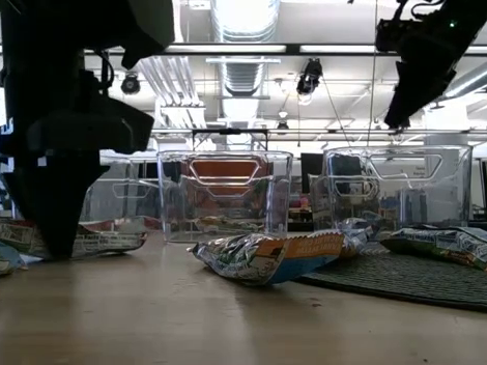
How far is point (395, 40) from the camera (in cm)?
44.5
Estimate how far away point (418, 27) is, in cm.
43.2
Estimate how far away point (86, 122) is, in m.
0.196
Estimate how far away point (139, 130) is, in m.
0.294
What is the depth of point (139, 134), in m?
0.294
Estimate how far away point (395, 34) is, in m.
0.437
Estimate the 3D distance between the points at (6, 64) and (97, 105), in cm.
6.4
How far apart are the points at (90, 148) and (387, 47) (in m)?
0.439
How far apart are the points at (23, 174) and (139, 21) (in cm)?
12.6
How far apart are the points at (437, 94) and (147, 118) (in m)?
0.403
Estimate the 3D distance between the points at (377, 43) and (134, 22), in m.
0.357
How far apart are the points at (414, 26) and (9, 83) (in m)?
0.454
